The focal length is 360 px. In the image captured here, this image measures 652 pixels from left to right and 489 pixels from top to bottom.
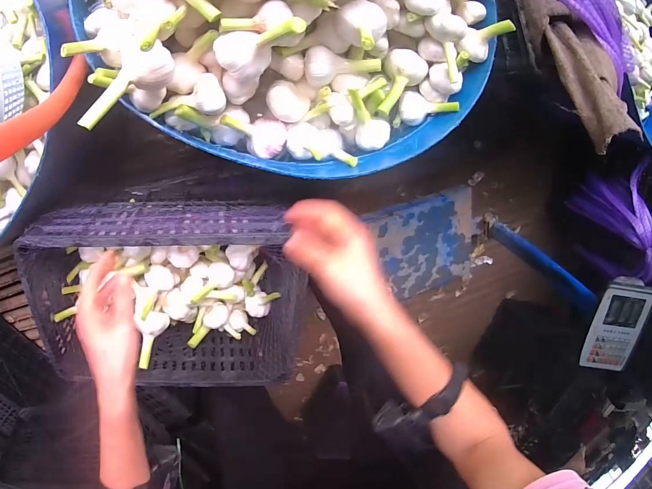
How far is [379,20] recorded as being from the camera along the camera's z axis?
39.0 cm

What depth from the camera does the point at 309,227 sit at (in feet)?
1.21

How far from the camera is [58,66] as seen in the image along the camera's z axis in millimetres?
320

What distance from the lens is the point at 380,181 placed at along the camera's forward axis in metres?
1.01

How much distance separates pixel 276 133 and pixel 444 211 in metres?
0.64

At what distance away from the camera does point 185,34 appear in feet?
1.23

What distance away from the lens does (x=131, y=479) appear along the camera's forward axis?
0.26 meters

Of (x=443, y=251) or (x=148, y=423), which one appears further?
(x=443, y=251)

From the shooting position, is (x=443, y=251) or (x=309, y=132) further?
(x=443, y=251)

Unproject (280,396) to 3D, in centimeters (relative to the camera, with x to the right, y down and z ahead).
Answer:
(-14.9, 54.8, 119.6)

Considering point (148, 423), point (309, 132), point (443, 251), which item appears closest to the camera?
point (309, 132)

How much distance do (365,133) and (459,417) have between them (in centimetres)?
39.9

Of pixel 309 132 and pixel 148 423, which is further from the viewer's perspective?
pixel 148 423

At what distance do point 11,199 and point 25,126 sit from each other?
324mm

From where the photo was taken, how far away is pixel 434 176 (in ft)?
4.71

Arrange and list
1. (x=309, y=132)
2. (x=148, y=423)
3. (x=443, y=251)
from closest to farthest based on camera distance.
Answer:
(x=309, y=132), (x=148, y=423), (x=443, y=251)

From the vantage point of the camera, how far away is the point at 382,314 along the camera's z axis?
0.33m

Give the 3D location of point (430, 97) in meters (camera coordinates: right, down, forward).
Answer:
(0.173, -0.228, 0.511)

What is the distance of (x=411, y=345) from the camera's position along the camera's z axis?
13.08 inches

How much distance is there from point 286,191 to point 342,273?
1.511ft

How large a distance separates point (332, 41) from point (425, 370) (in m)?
0.42

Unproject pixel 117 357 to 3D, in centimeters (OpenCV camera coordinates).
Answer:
(-18.5, 10.4, 27.1)

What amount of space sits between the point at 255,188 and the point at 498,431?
0.65 meters
